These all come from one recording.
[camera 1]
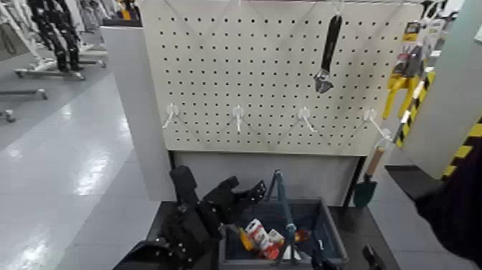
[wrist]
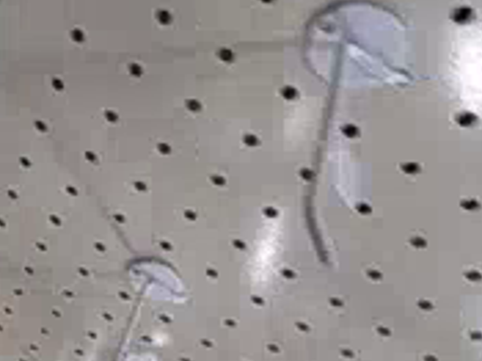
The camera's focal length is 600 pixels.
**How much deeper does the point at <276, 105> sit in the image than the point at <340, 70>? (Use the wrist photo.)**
about 4.3 centimetres

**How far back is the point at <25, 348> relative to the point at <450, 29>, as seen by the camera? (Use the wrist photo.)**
about 20.7 centimetres

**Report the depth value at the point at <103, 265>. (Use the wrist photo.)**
about 34.2 centimetres

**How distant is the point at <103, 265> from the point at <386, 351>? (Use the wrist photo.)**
about 16.0 centimetres

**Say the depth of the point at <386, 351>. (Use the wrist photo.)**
about 33.2 centimetres

